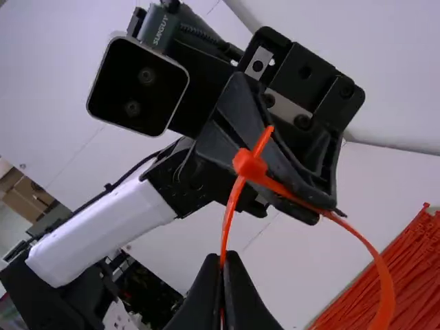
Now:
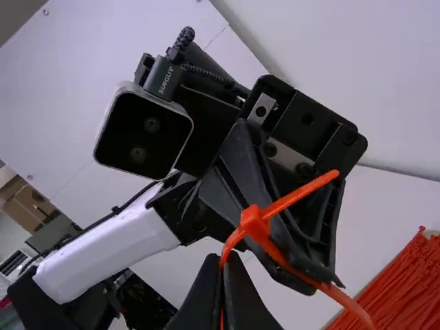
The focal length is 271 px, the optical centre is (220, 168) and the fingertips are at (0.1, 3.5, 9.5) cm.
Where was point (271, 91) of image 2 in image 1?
[267, 45]
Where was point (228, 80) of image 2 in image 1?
[222, 41]
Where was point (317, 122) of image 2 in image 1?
[315, 75]
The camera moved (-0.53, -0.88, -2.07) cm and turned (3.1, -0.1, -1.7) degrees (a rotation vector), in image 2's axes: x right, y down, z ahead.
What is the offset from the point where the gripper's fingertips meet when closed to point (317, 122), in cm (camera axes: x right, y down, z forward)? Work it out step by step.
Same point in image 1: (315, 75)
Lens distortion: small
With the camera's turn undone = (315, 75) rotated by (-3.1, 0.1, 1.7) degrees = (316, 94)
Disparity in y = 94 - 122 = -28 px
Pixels from centre = 94 - 168 = -74 px
Depth = (focal length × move down - pixels from centre × move ahead) / disparity = (271 × (-0.88) - (-74) × (-2.07)) / (-28) = (-238.48 - 153.18) / (-28) = -391.66 / (-28) = 14.0 cm
Right of the camera = (x - centre x) × depth / focal length = (317 - 220) × 14.0 / 271 = 5.0 cm
Down from the camera = (y - centre y) × depth / focal length = (122 - 168) × 14.0 / 271 = -2.4 cm
From the fingertips = (right, down, depth) - fingertips = (5.0, -2.4, 14.0) - (0.1, 3.5, 9.5) = (4.9, -5.9, 4.5) cm
Between the fingers? no
